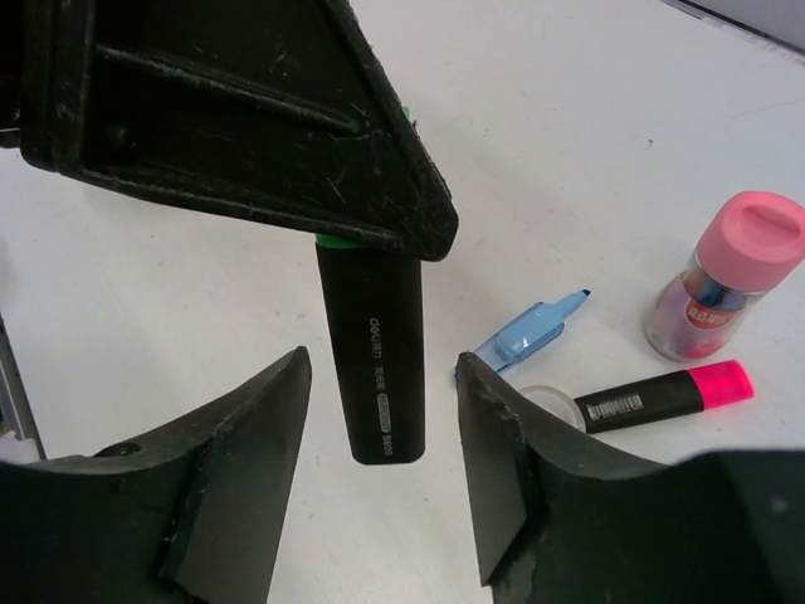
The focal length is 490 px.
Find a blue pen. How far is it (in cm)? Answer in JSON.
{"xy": [541, 324], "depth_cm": 33.6}
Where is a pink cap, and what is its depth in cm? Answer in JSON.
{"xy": [722, 383], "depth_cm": 29.9}
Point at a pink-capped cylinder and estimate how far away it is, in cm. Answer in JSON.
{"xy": [750, 246], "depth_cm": 22.5}
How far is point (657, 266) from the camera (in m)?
0.361
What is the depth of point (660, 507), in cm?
4.3
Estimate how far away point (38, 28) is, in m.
0.079
